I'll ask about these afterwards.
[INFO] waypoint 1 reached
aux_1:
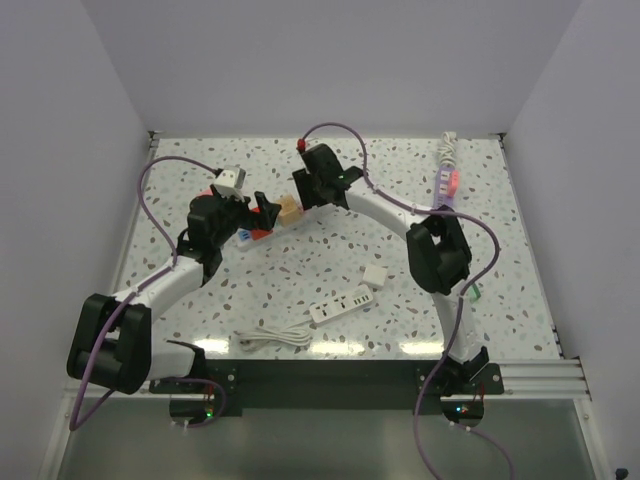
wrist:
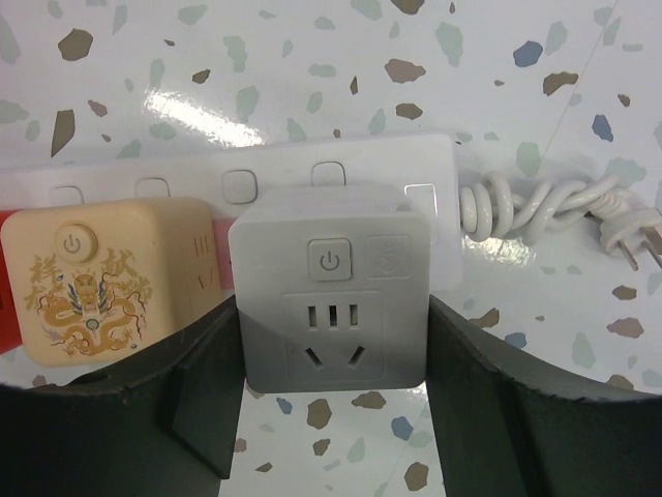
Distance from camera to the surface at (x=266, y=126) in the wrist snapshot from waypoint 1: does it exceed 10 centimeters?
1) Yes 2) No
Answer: 1
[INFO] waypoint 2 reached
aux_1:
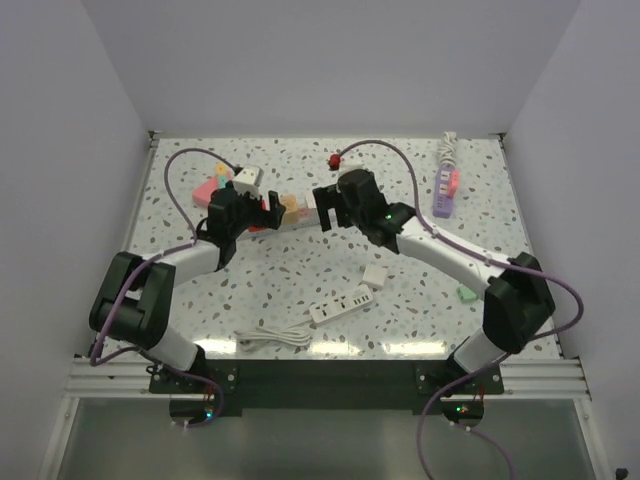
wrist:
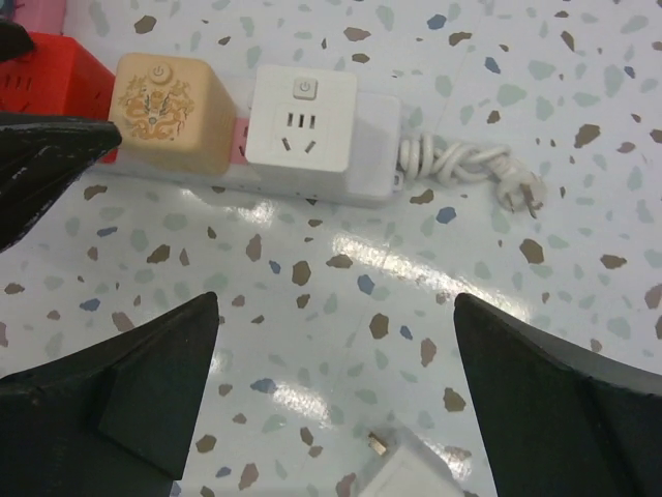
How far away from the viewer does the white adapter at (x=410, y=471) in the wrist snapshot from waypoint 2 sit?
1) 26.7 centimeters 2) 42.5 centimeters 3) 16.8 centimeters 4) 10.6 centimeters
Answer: 1
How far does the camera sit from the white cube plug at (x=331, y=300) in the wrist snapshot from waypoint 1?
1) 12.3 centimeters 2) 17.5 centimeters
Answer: 1
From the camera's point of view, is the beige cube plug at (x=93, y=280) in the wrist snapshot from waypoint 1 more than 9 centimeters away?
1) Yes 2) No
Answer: 1
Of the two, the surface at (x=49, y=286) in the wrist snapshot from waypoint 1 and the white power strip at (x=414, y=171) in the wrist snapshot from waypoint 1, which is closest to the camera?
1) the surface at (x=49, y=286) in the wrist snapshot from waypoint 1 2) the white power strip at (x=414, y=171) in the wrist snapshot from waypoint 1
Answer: 1
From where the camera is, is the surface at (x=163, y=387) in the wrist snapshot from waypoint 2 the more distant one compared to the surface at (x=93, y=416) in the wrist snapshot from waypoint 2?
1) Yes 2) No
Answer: 1
